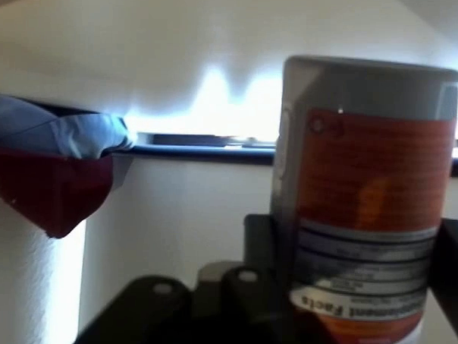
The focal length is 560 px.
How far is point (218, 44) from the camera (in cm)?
30.5
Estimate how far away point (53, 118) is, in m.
0.66
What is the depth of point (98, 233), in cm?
88.0
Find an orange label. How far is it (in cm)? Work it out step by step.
Pixel: (371, 175)
Opposite edges: (296, 225), (435, 236)
Size in the image = √((435 - 296)² + (236 - 225)²) = 139 px
Actual size ≈ 3.8 cm
Depth = focal length × actual size / size in the image = 560 × 3.8 / 139 = 15.3 cm
